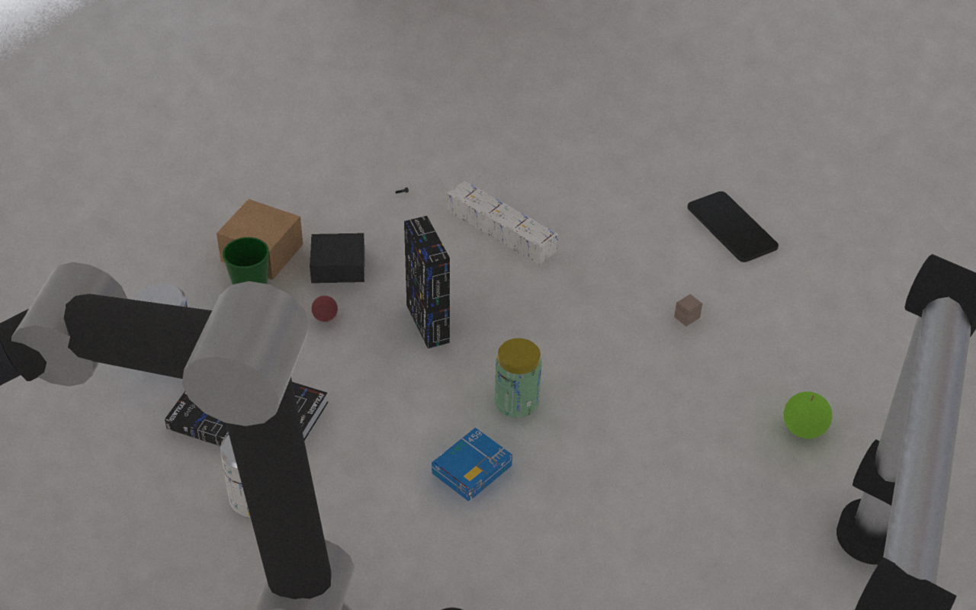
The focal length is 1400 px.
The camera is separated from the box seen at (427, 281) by 2.0 metres.
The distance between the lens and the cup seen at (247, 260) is 2.2 metres.
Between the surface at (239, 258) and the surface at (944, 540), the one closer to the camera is the surface at (944, 540).
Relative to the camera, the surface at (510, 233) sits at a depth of 2.2 metres.
